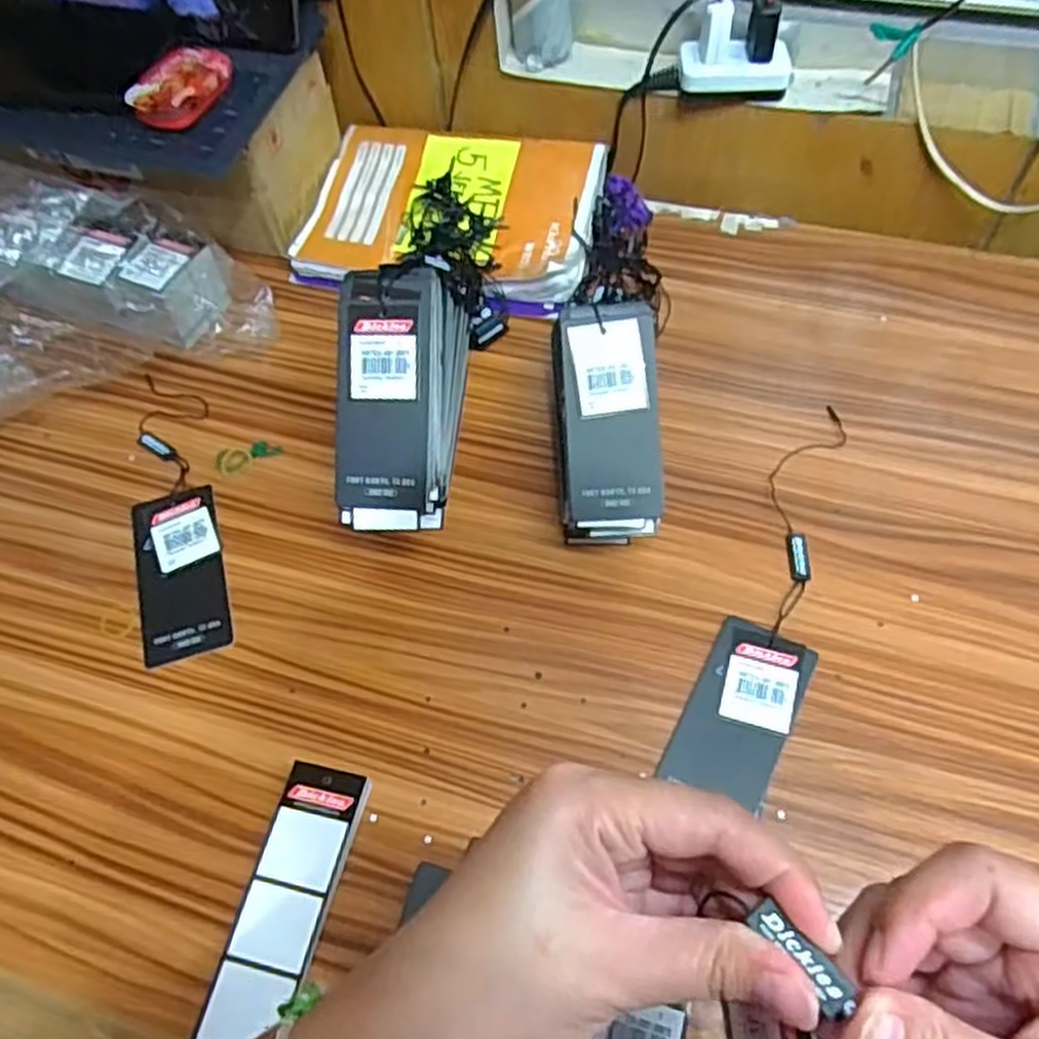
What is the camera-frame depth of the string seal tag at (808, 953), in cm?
19.6
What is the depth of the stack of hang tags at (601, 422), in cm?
45.0
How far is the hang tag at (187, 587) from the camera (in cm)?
47.1
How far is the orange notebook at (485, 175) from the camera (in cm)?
59.2
